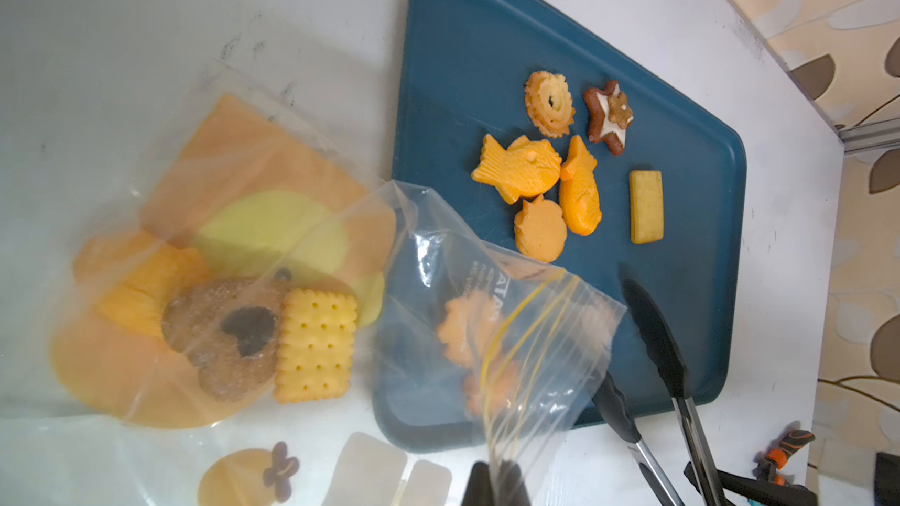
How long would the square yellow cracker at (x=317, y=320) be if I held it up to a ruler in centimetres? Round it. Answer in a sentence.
The estimate for the length of the square yellow cracker at (x=317, y=320) is 5cm.
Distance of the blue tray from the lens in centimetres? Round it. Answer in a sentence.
The camera's distance to the blue tray comes out to 22cm.
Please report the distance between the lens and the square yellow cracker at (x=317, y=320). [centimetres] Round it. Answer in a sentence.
The depth at the square yellow cracker at (x=317, y=320) is 15cm.
